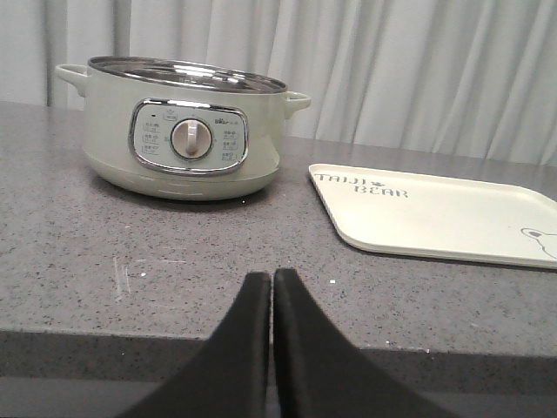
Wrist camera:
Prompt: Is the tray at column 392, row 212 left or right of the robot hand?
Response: right

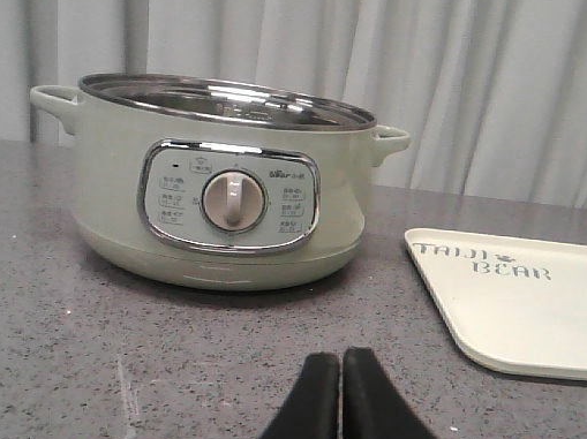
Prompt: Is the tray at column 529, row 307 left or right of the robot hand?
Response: right

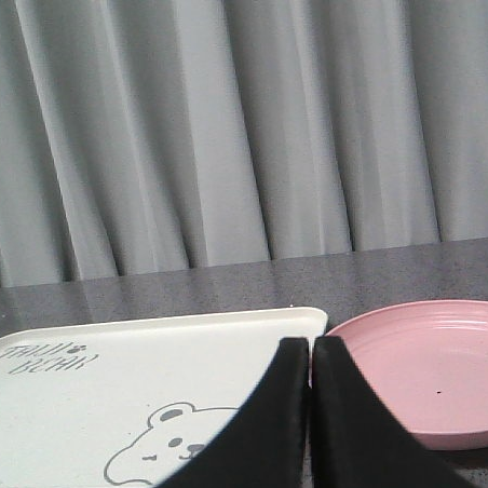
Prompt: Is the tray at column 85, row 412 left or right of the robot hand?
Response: left

